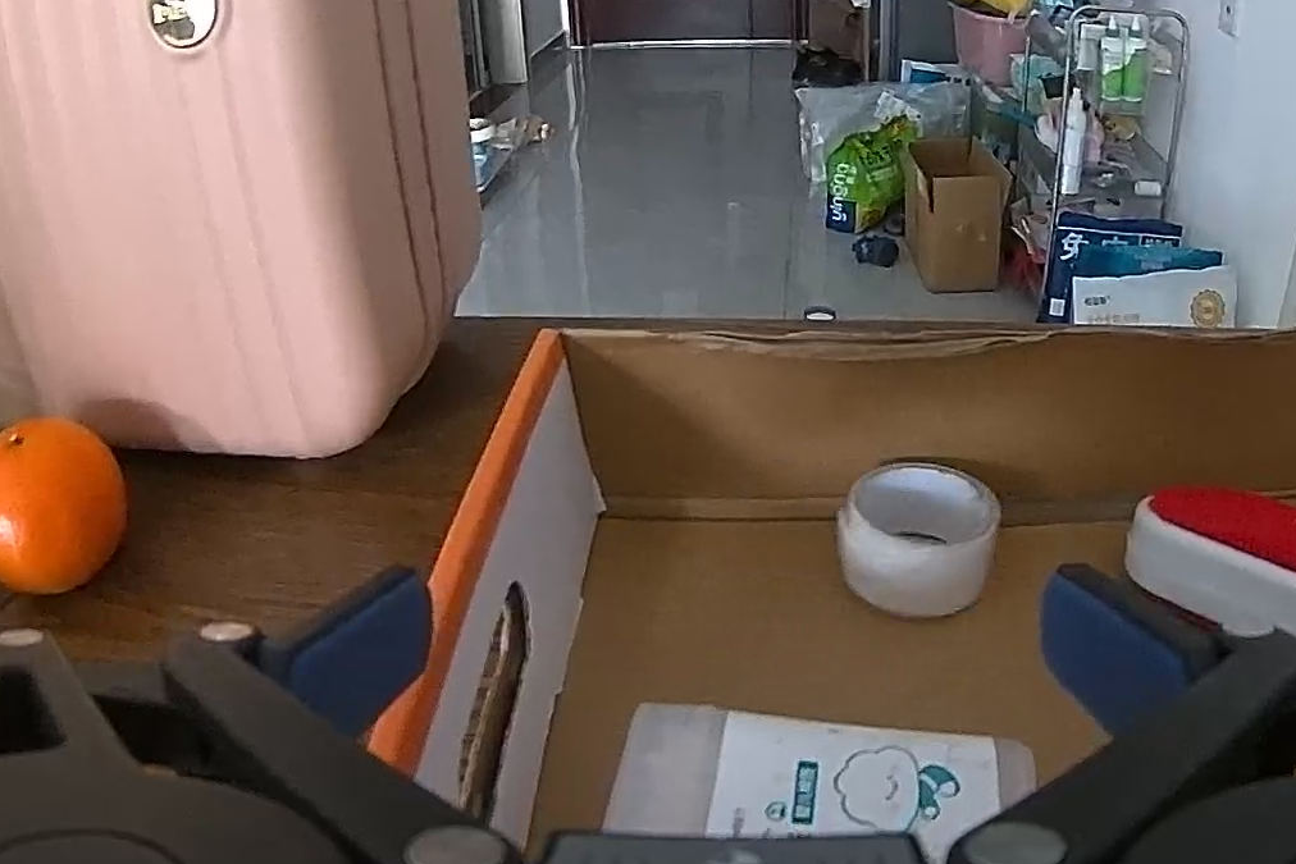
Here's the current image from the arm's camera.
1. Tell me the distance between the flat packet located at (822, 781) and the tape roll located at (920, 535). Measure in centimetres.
Around 12.0 cm, point to point.
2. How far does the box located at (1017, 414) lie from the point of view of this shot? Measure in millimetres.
I'd estimate 292 mm.
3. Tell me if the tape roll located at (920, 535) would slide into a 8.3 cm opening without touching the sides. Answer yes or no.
yes
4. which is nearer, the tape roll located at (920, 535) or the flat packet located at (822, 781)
Looks like the flat packet.
